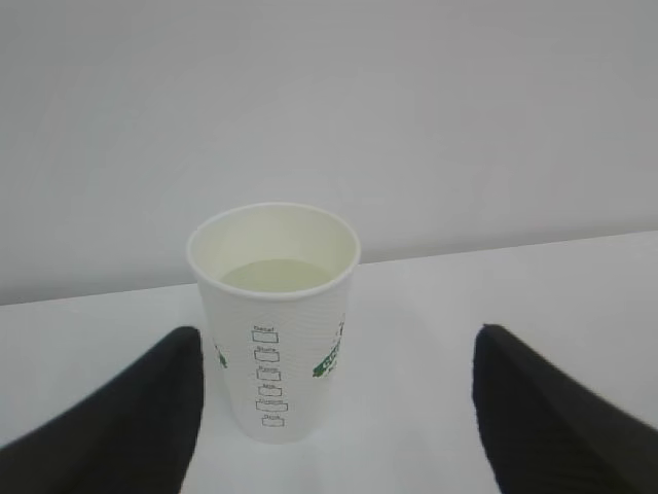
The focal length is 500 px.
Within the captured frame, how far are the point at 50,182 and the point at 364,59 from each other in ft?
0.80

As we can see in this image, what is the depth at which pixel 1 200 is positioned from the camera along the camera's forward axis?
369 millimetres

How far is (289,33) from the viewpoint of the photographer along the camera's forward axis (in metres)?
0.34

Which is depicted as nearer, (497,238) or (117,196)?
(117,196)

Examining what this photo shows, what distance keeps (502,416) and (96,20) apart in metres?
0.33

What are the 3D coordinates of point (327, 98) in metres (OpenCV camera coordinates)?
(-0.001, -0.098, 0.376)

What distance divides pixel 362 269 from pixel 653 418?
22.9cm

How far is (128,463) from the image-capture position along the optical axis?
77 millimetres

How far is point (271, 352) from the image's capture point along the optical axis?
239 millimetres

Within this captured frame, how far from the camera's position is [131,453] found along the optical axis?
0.257 feet

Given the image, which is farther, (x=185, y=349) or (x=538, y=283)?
(x=538, y=283)

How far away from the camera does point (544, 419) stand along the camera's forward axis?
0.08m

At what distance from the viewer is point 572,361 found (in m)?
0.35

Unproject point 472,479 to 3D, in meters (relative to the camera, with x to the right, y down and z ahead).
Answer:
(0.077, 0.133, 0.273)

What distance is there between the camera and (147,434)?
0.275 ft

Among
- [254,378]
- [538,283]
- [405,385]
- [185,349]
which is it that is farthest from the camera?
[538,283]

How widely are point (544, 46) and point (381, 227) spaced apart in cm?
19.3

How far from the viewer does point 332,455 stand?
0.28 m

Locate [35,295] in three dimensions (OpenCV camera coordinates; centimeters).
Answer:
(-24.2, 5.4, 42.0)

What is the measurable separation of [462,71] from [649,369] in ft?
0.81

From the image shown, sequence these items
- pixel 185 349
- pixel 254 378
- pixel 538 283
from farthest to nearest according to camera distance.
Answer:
pixel 538 283 > pixel 254 378 > pixel 185 349

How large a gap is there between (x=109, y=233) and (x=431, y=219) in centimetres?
27.5

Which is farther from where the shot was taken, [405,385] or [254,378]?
[405,385]
